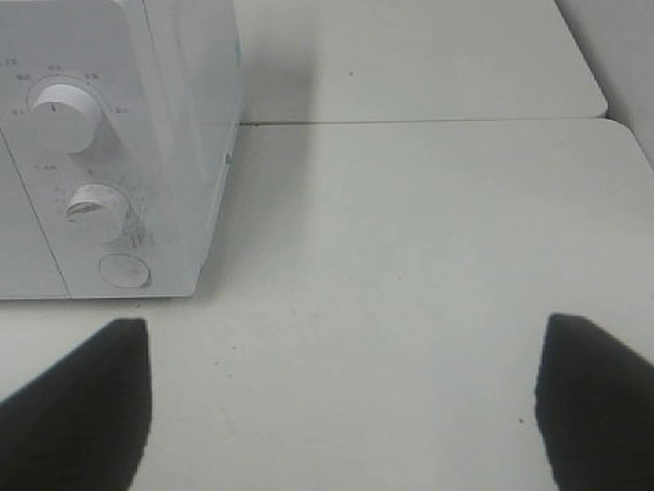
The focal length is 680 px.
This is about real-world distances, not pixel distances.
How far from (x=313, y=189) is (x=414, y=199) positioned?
3.63 inches

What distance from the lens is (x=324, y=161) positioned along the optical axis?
0.648 m

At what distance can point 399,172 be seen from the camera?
2.075 ft

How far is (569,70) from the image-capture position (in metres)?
0.746

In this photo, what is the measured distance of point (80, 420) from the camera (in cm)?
9.4

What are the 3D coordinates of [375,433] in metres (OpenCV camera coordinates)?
(0.032, 0.119, 0.447)

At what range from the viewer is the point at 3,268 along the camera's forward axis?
496mm

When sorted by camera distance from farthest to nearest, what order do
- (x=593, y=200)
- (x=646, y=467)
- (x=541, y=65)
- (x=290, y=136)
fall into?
(x=541, y=65)
(x=290, y=136)
(x=593, y=200)
(x=646, y=467)

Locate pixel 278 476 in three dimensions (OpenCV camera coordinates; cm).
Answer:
(-3.0, 14.0, 43.0)

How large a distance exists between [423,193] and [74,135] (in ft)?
1.050

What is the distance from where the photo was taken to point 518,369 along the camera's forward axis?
0.475 metres

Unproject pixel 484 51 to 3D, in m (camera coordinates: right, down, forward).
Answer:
(0.186, -0.229, 0.783)

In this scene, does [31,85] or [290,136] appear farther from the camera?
[290,136]

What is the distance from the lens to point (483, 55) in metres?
0.776

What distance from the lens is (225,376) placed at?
1.584 feet

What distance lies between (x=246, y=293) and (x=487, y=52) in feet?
1.441

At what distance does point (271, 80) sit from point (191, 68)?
0.278 metres

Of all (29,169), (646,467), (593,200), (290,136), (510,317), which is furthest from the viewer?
(290,136)

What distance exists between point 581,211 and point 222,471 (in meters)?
0.363

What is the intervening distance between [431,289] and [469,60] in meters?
0.355

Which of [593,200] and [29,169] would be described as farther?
[593,200]

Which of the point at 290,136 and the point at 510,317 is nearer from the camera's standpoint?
the point at 510,317

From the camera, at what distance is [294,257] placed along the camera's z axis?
1.835ft
